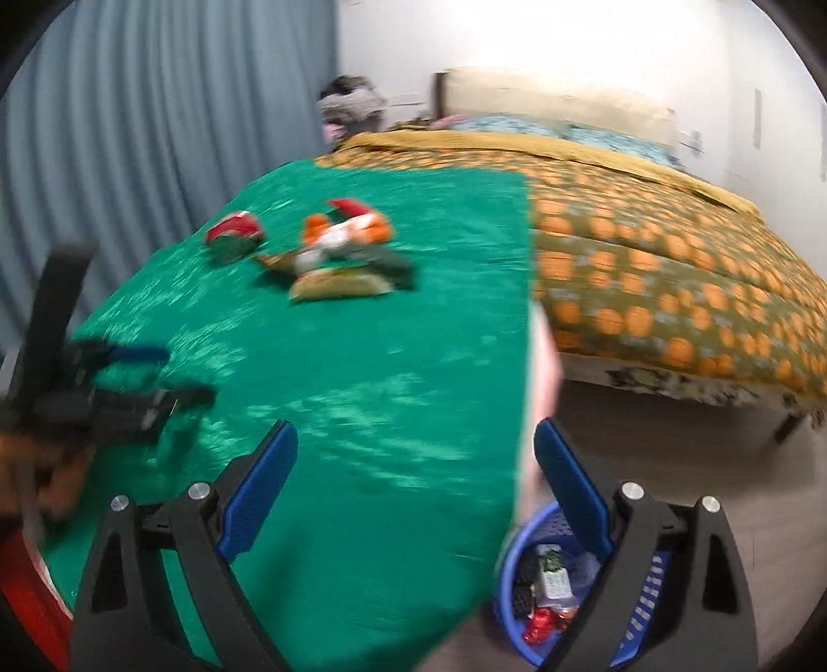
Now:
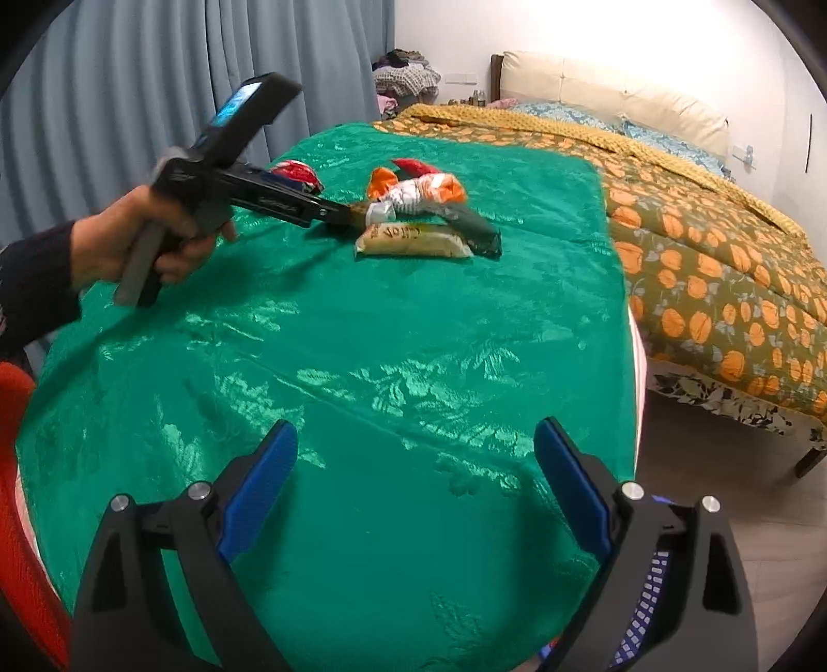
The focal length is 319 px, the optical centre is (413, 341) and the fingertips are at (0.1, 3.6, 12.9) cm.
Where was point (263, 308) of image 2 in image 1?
[218, 356]
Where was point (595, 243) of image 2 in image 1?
[511, 260]
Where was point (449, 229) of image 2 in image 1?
[371, 269]
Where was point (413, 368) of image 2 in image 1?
[337, 396]
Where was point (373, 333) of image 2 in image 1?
[305, 369]
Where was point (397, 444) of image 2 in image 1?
[322, 460]
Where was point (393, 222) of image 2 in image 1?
[322, 268]
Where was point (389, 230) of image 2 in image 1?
[318, 276]
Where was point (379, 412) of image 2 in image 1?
[308, 435]
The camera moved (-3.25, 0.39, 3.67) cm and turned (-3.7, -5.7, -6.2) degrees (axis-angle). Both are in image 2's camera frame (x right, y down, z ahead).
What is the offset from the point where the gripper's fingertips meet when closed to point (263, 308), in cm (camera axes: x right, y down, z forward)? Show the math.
In image 1: (218, 356)
Lens distortion: too large to triangulate
Depth by eye ≈ 21.4 cm
Right of the camera ≈ -10.9 cm
Down from the camera ≈ -2.4 cm
Offset = (right, down, depth) − fingertips = (-10.9, -2.4, 21.4) − (0.1, 3.6, 12.9) = (-11.0, -6.0, 8.5) cm
If I closed now, would that point be between the fingertips? no
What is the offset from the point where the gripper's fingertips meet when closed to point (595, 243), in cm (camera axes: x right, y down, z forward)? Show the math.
In image 1: (511, 260)
Lens distortion: too large to triangulate
Depth by eye ≈ 26.6 cm
Right of the camera ≈ 18.0 cm
Down from the camera ≈ -9.6 cm
Offset = (right, down, depth) − fingertips = (18.0, -9.6, 26.6) − (0.1, 3.6, 12.9) = (17.9, -13.2, 13.7) cm
If I closed now, would that point be between the fingertips? no
